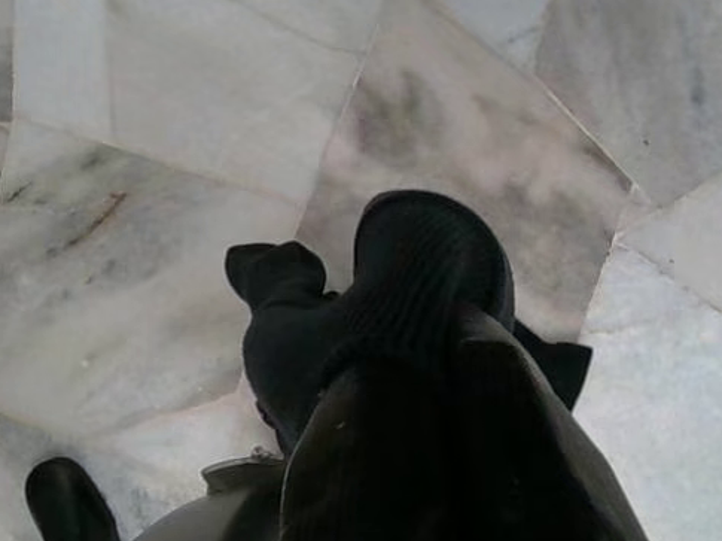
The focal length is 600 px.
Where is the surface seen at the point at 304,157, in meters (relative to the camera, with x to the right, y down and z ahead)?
(-0.061, -0.121, 0.650)

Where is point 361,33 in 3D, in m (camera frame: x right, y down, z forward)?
(-0.001, -0.259, 0.667)

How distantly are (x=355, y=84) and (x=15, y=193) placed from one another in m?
0.392

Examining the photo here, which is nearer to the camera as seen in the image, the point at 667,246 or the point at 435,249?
the point at 435,249

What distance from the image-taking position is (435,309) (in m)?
0.087

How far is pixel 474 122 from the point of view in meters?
0.658

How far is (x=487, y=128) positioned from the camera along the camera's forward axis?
658mm

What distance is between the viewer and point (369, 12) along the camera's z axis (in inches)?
26.37

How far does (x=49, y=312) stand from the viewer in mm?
627

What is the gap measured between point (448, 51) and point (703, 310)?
0.380 meters

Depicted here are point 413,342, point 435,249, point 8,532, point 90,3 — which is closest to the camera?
point 413,342

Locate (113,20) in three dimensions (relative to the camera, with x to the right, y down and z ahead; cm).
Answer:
(-27.9, -28.3, 66.7)

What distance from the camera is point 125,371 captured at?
2.034 ft

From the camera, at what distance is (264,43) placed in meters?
0.664

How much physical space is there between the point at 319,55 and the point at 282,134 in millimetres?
97

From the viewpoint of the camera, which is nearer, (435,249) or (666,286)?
(435,249)

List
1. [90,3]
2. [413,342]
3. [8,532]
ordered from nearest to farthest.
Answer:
[413,342] < [8,532] < [90,3]

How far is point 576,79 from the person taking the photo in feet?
2.189

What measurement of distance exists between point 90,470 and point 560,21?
69.3 centimetres

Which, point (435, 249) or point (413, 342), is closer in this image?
point (413, 342)

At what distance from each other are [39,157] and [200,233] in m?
0.204

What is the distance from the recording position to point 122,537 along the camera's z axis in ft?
1.972

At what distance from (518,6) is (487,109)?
12.2 cm
